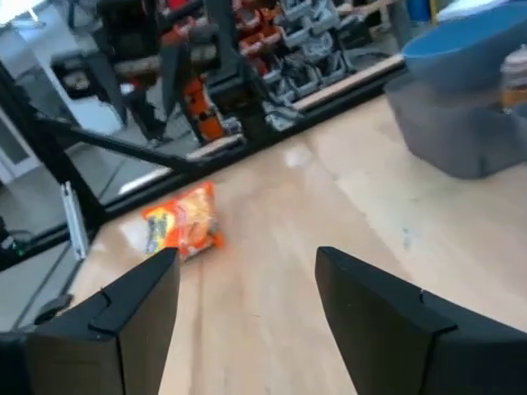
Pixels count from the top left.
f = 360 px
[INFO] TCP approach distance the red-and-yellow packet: 337 mm
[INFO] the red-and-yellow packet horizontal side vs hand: Left
